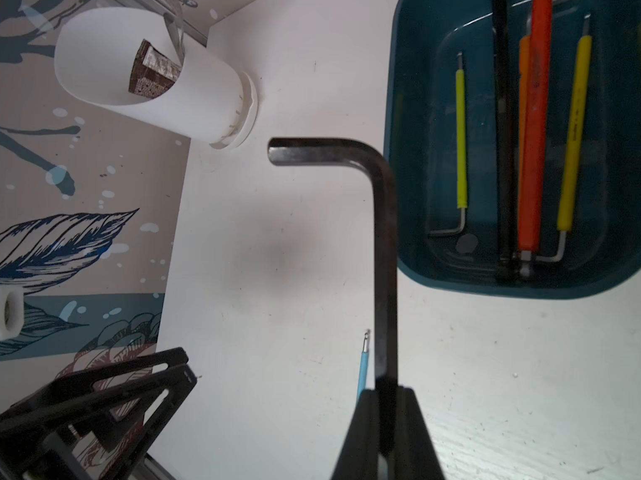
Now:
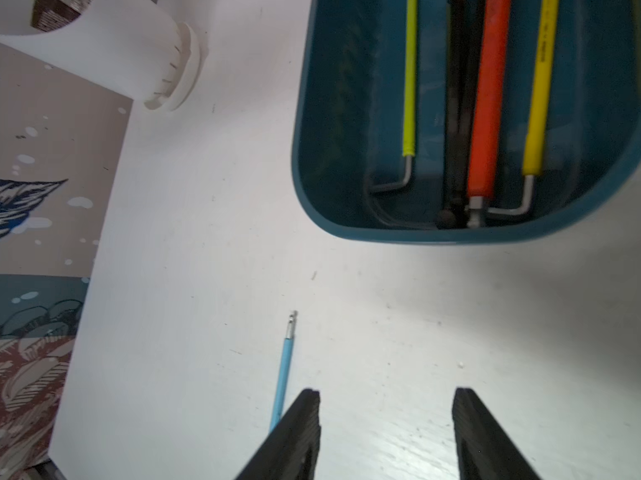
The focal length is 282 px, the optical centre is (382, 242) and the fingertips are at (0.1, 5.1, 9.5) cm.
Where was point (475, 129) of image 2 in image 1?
[523, 199]
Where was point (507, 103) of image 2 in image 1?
[544, 169]
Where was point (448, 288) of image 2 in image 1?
[503, 316]
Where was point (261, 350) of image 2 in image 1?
[339, 360]
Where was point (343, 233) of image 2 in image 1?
[423, 282]
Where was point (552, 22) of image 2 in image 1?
[582, 107]
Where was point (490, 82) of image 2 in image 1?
[534, 162]
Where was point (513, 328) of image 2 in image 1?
[556, 349]
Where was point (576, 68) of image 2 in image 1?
[601, 146]
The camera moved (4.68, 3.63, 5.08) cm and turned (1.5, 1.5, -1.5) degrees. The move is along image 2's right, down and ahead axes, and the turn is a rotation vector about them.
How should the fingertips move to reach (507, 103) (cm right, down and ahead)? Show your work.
In image 1: (544, 169)
Lens distortion: small
Without the rotation = (544, 169) rotated by (-1.5, -1.5, 1.5) degrees = (535, 182)
Parallax in y = 182 - 103 = 79 px
Pixels from centre = 182 - 242 = -60 px
Depth = (focal length × move down - pixels from centre × move ahead) / parallax = (282 × 3.63 - (-60) × 5.08) / 79 = (1023.66 - (-304.8)) / 79 = 1328.46 / 79 = 16.8 cm
Right of the camera ≈ 7.4 cm
Down from the camera ≈ -7.7 cm
Offset = (right, down, depth) - fingertips = (7.4, -7.7, 16.8) - (0.1, 5.1, 9.5) = (7.3, -12.8, 7.3) cm
Would closing now pinch that exact spot? no
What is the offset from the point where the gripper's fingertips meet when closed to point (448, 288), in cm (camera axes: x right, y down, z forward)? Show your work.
In image 1: (503, 316)
Lens distortion: small
Without the rotation = (503, 316) rotated by (-1.5, -1.5, 1.5) degrees = (493, 326)
Parallax in x = 493 - 448 = 45 px
Pixels from centre = 493 - 382 = 111 px
Depth = (focal length × move right - pixels from centre × move ahead) / parallax = (282 × 4.68 - 111 × 5.08) / 45 = (1319.76 - 563.88) / 45 = 755.88 / 45 = 16.8 cm
Right of the camera ≈ 4.0 cm
Down from the camera ≈ 2.5 cm
Offset = (right, down, depth) - fingertips = (4.0, 2.5, 16.8) - (0.1, 5.1, 9.5) = (3.9, -2.6, 7.3) cm
Would closing now pinch that exact spot? no
